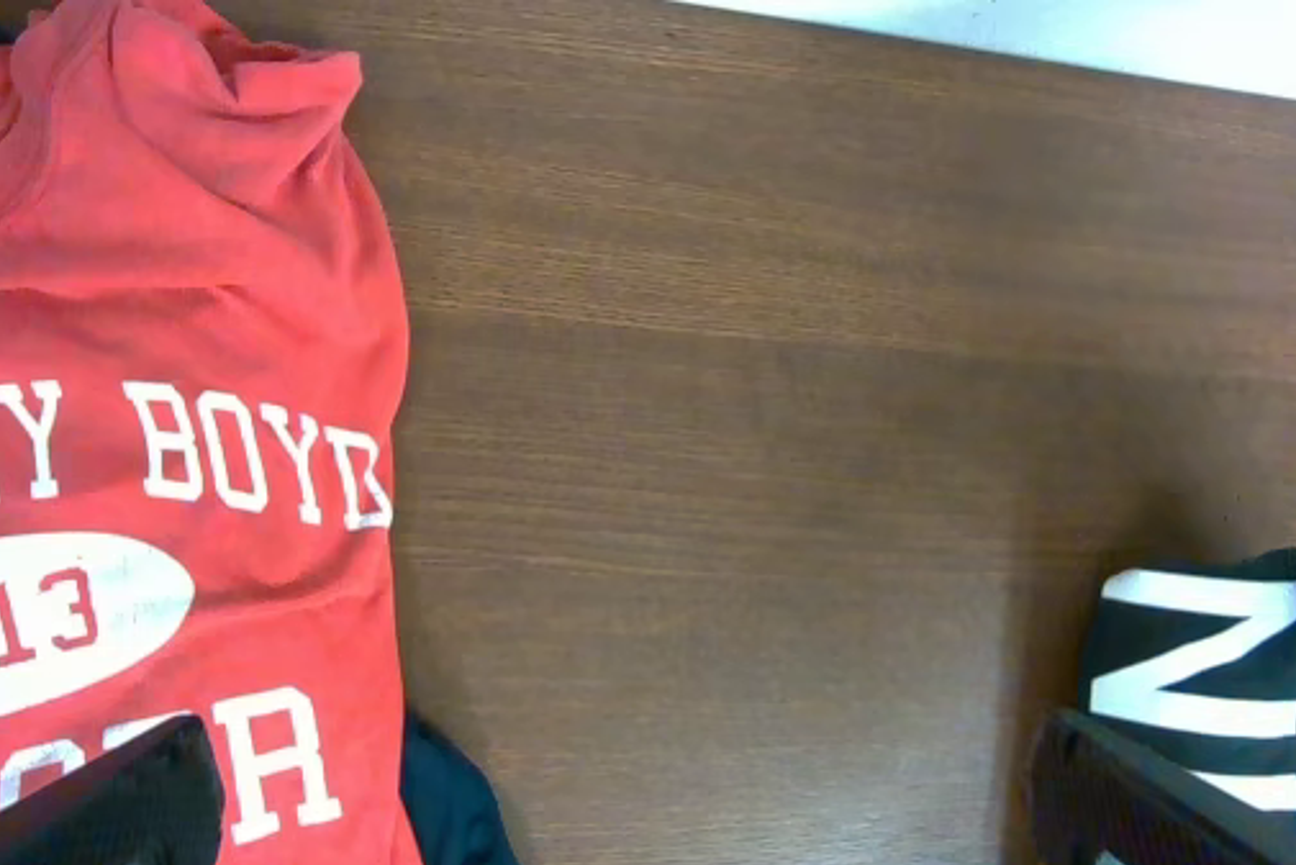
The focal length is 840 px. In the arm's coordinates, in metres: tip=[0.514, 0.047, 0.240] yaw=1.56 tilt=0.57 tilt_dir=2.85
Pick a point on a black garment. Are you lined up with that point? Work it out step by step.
Black garment: pixel (1269, 632)
Spot straight below the gripper: (517, 601)
Gap right in the image ≈ 0.299 m
Gap up in the image ≈ -0.009 m
Image right, in the arm's axes = (cos(yaw), sin(yaw)) = (cos(1.56), sin(1.56)) = (0.011, 1.000)
Image up, in the arm's axes = (-sin(yaw), cos(yaw)) = (-1.000, 0.011)
Move = gap right * image right + gap up * image up = 0.299 * (0.011, 1.000) + (-0.009) * (-1.000, 0.011) = (0.012, 0.299) m
Target = tip + move = (0.514, 0.047) + (0.012, 0.299) = (0.526, 0.346) m
Length of the move = sqrt(0.012^2 + 0.299^2) = 0.299 m
Lined up (within 0.02 m)? 0.299 >= 0.02, so no
